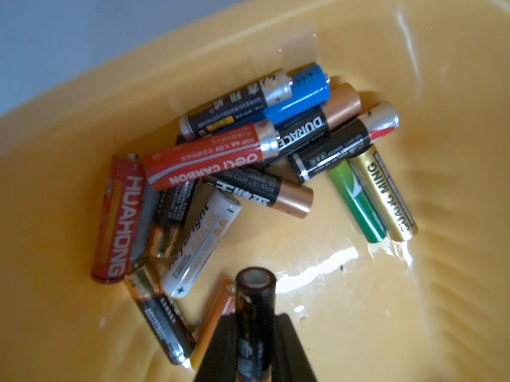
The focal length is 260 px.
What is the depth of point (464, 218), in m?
0.10
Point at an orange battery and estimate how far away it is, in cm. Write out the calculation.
Position in the image: (121, 199)
Endpoints: (109, 284), (130, 153)
Size in pixels = √((130 − 109)² + (284 − 153)²) = 133 px
True size ≈ 4.8 cm
Depth = focal length × true size / size in pixels = 260 × 4.8 / 133 = 9.4 cm
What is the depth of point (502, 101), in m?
0.07
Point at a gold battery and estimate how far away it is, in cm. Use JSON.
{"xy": [369, 168], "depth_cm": 10.9}
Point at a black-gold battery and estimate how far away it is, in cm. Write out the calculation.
Position in the image: (156, 305)
Endpoints: (134, 267), (189, 362)
Size in pixels = √((189 − 134)² + (362 − 267)²) = 110 px
True size ≈ 5.2 cm
Depth = focal length × true size / size in pixels = 260 × 5.2 / 110 = 12.3 cm
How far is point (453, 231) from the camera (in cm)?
10.9
